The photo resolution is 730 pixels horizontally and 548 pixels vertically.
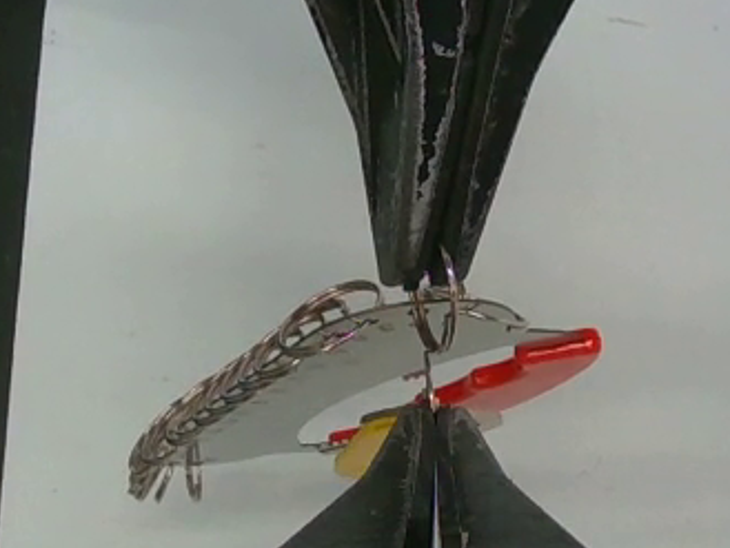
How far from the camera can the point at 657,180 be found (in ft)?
1.561

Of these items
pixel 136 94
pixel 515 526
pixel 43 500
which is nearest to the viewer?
pixel 515 526

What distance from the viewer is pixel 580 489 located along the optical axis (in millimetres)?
393

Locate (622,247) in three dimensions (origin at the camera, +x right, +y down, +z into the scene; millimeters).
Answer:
(137, -14, 452)

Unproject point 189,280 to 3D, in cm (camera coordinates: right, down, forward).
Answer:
(-7.4, 0.3, 38.0)

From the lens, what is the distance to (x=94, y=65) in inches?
16.01

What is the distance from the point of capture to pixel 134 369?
36.0cm

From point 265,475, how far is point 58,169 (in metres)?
0.157

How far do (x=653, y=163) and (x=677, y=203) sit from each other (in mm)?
26

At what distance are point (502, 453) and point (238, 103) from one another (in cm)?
20.4

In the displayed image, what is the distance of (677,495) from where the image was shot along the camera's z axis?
1.332 ft

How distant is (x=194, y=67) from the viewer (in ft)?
1.377

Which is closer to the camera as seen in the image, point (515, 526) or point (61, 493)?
point (515, 526)

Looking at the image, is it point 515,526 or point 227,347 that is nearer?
point 515,526

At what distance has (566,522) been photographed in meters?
0.385

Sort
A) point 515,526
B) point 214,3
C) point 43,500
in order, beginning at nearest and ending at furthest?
point 515,526 → point 43,500 → point 214,3

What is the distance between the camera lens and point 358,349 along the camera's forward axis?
0.541 ft

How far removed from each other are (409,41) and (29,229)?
0.939 ft

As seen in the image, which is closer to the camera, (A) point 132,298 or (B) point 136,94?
(A) point 132,298

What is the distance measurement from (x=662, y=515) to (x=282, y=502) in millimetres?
183

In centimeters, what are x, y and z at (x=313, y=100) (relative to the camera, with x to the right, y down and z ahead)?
(-2.4, -8.3, 43.1)

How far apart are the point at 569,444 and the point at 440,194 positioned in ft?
0.951

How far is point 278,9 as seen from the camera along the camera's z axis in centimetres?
44.4
